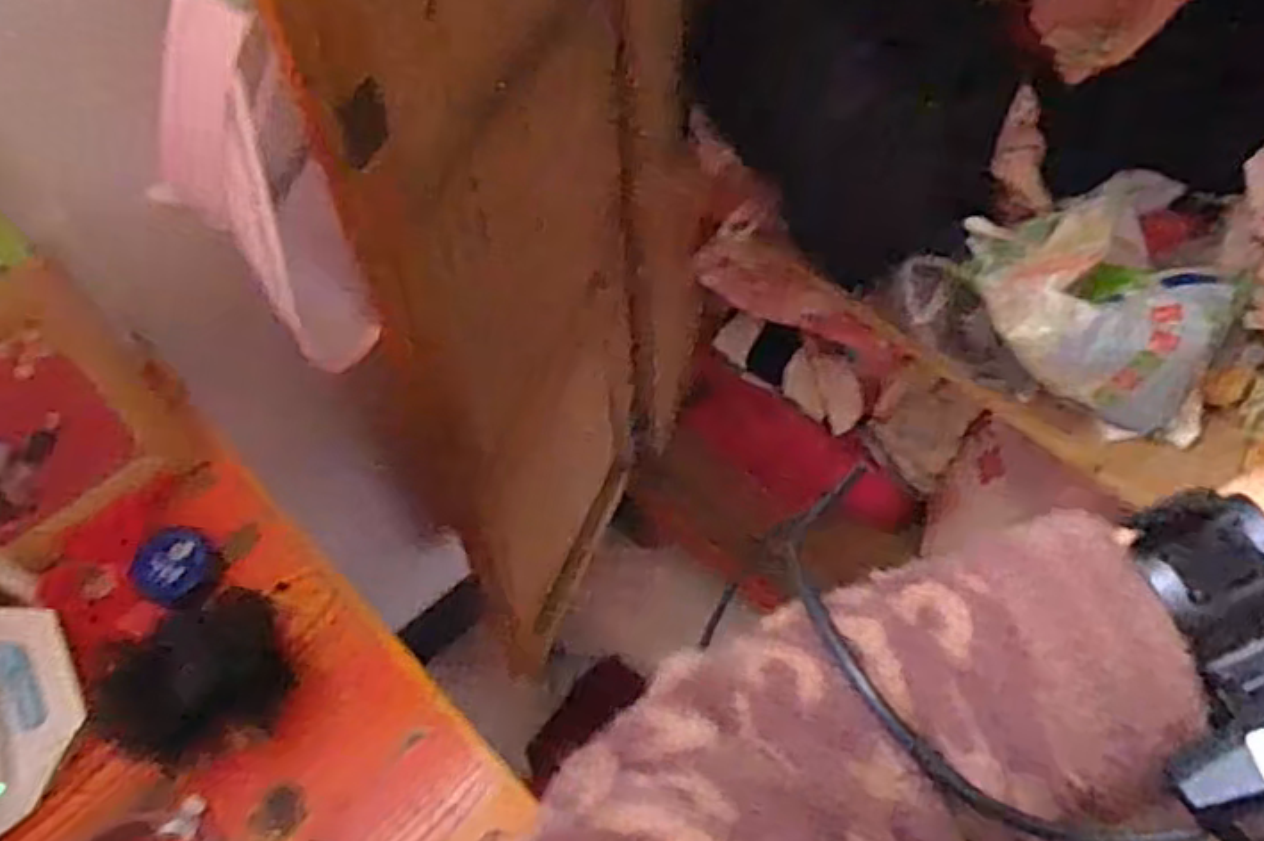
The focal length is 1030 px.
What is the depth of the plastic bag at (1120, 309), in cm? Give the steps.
Edge pixels: (971, 288), (1242, 288)
True span ≈ 20.7 cm
Apparent span = 1242 − 971 = 271 px
Depth = focal length × true span / apparent span = 1030 × 20.7 / 271 = 78.7 cm
